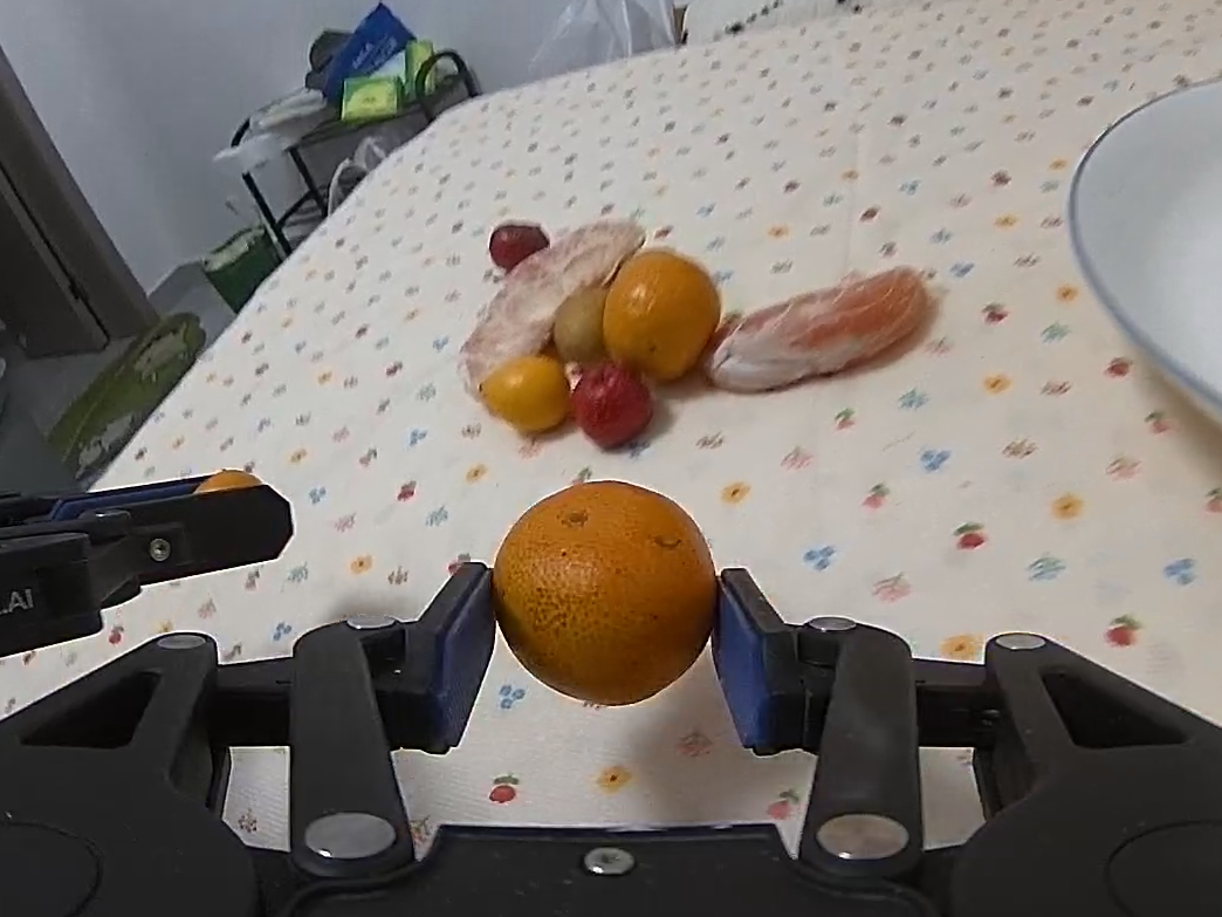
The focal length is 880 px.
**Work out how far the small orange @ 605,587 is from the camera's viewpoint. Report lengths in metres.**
Roughly 0.126 metres.

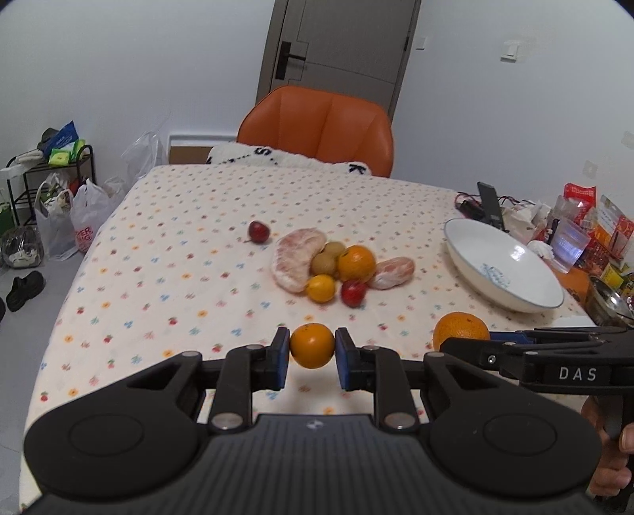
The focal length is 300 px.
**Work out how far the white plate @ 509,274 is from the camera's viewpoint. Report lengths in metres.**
Roughly 0.374 metres.

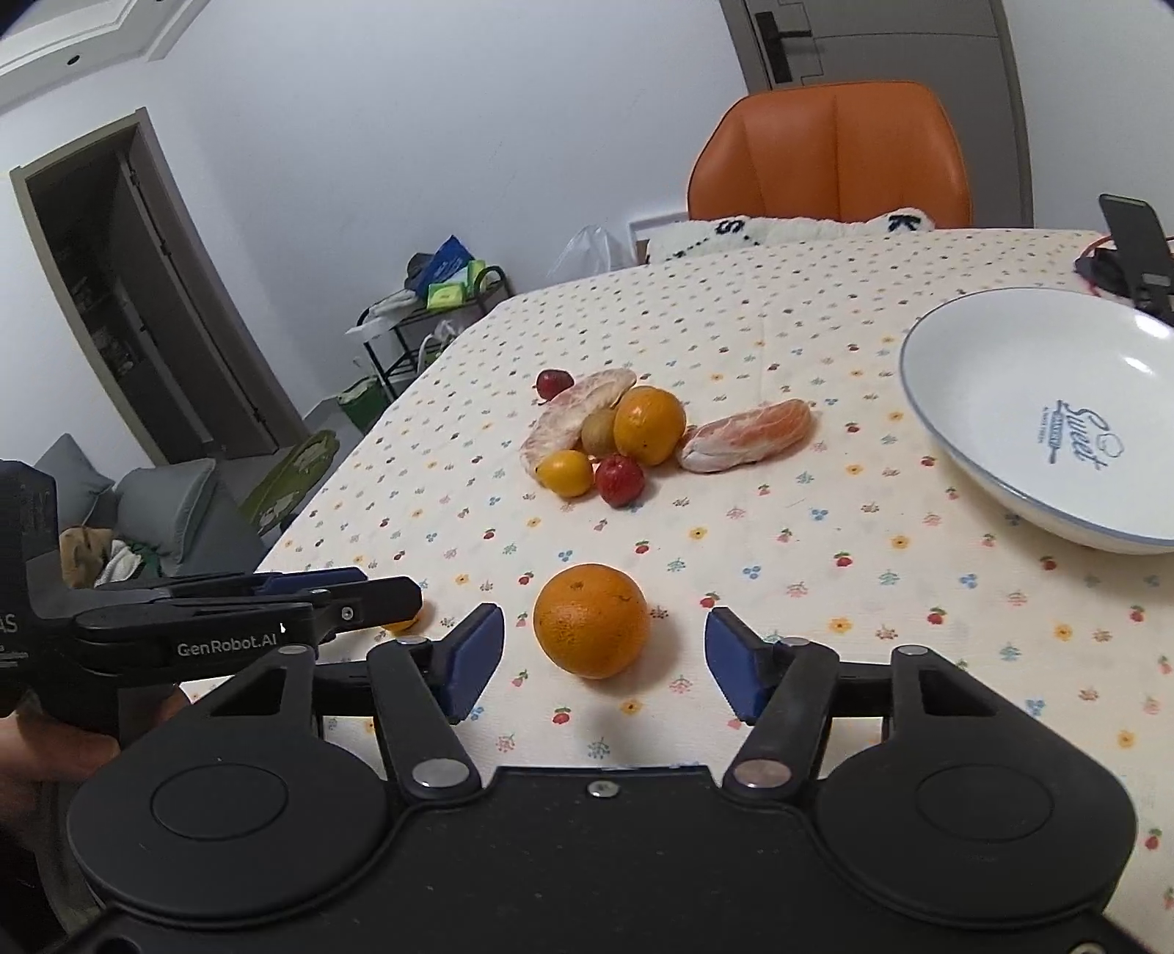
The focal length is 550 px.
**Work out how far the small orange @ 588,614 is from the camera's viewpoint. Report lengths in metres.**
Roughly 0.181 metres.

